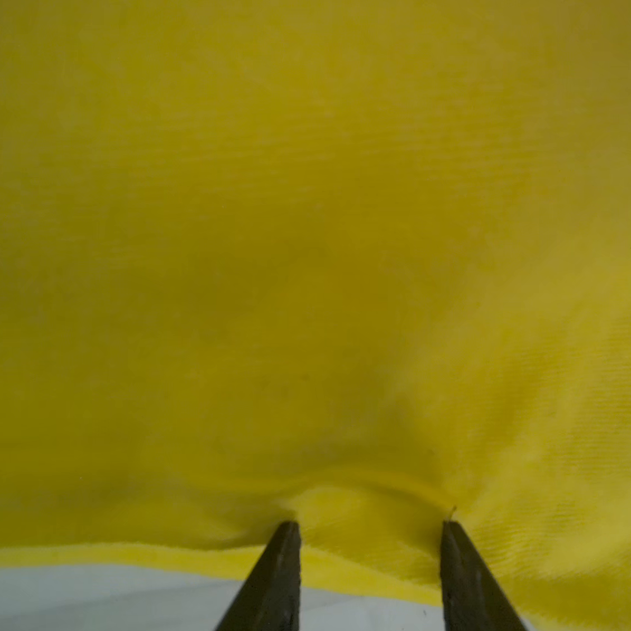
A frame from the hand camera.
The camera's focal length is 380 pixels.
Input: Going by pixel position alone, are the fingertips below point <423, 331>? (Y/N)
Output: Y
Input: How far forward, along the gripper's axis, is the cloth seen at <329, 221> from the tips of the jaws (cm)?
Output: 1.3 centimetres
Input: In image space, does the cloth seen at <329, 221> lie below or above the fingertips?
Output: above
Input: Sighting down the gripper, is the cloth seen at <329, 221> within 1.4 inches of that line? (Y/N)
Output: N
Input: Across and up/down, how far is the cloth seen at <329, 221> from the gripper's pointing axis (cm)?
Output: 0.3 centimetres left; 7.1 centimetres up
